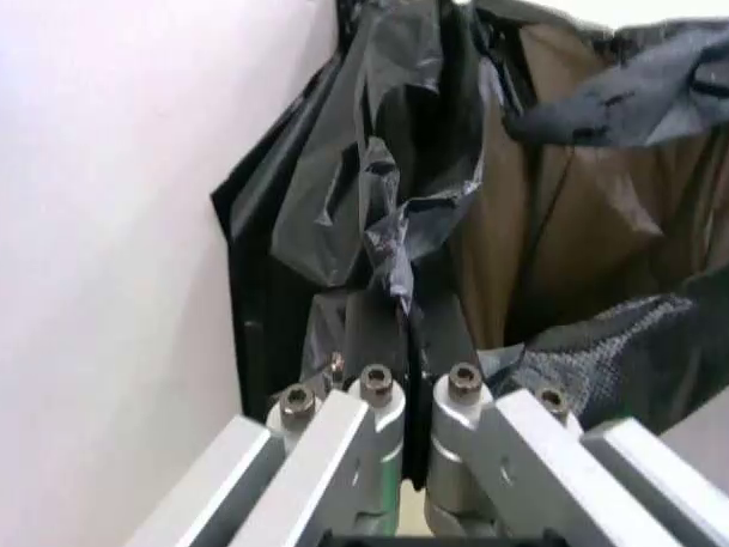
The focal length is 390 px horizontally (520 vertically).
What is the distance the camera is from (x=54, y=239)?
302 millimetres

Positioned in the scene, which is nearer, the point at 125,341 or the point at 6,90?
the point at 6,90

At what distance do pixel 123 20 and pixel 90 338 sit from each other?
199mm

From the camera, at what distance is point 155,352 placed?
36.7 cm

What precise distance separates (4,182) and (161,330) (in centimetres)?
14.3

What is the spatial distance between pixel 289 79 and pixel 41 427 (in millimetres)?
320

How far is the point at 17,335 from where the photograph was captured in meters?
0.304

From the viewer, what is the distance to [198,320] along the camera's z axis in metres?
0.381

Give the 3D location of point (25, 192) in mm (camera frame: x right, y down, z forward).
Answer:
(-252, -45, 285)

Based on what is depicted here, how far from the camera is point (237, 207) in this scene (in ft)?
1.144

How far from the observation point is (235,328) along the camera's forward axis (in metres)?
0.391

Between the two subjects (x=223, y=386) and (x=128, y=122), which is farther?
(x=223, y=386)

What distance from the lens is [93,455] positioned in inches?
14.15

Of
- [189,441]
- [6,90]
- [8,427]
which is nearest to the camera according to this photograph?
[6,90]

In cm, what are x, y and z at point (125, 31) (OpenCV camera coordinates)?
(-18.2, -13.8, 29.3)

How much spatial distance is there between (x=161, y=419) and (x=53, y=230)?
166mm

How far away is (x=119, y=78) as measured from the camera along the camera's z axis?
0.981 feet

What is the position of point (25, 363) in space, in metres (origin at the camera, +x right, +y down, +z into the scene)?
(-0.277, 0.055, 0.312)

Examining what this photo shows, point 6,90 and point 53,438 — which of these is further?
point 53,438

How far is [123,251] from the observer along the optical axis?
13.03 inches

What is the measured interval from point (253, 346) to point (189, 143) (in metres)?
0.150

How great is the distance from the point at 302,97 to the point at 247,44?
60 millimetres

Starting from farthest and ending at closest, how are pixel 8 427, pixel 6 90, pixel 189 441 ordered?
pixel 189 441
pixel 8 427
pixel 6 90
